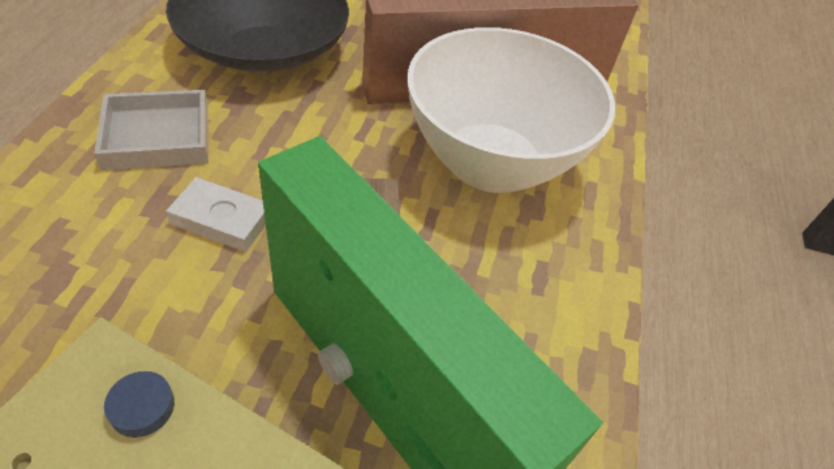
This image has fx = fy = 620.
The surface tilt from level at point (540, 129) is 53 deg.
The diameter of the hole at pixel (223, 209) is 1.9 centimeters.
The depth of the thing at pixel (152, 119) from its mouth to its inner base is 1.4 centimeters.
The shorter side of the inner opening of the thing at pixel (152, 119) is 6.5 centimeters.
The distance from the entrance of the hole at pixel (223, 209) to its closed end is 0.3 centimeters.
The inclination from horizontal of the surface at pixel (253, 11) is 29 deg.
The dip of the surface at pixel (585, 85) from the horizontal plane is 75 deg.
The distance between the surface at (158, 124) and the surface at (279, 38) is 16.4 centimeters.
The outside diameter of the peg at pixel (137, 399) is 3.3 centimeters.
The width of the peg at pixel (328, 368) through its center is 2.2 centimeters.
